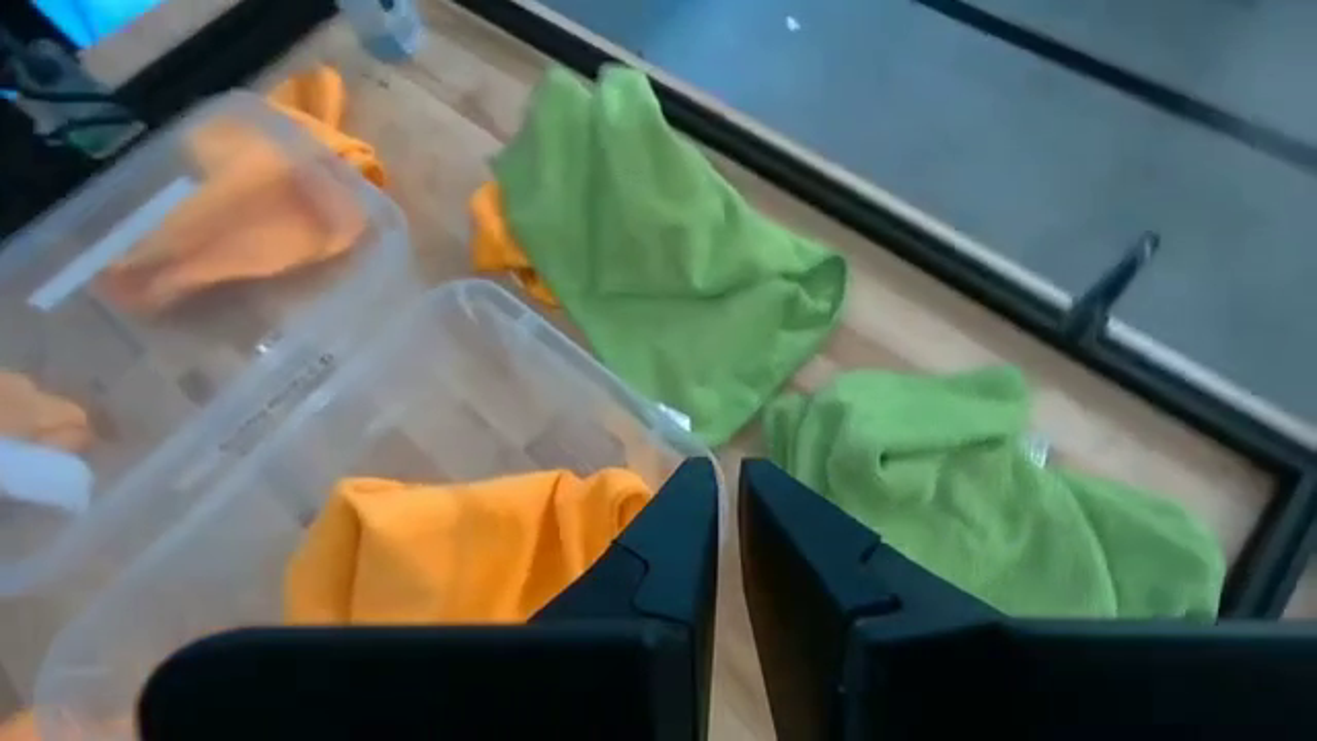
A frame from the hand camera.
Teleop here, how wide is the bright green microfiber towel @ <696, 291> so I can set the jaws, in centimeters?

Measured across, the bright green microfiber towel @ <696, 291> comes to 14.0 centimetres.

What is the longest dimension of the bright green microfiber towel @ <696, 291>, in centimeters?

From one end to the other, the bright green microfiber towel @ <696, 291> is roughly 24.8 centimetres.

Between the orange towel @ <422, 554> and the bright green microfiber towel @ <696, 291>, which is further from where the shot was taken?

Between the bright green microfiber towel @ <696, 291> and the orange towel @ <422, 554>, the one lying at greater depth is the bright green microfiber towel.

